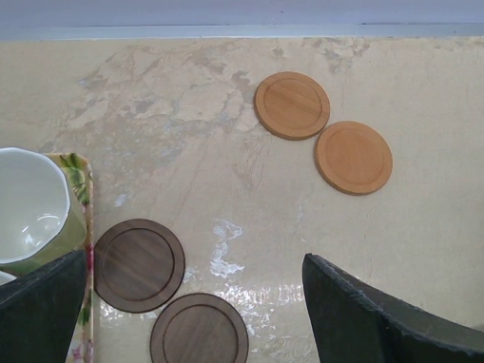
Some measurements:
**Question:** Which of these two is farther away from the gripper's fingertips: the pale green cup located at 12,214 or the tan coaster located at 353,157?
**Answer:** The tan coaster

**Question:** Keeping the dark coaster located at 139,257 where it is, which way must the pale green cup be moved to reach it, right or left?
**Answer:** Right

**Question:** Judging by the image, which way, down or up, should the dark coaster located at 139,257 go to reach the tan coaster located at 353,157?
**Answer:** Up

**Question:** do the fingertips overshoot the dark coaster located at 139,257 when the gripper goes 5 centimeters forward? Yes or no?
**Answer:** No

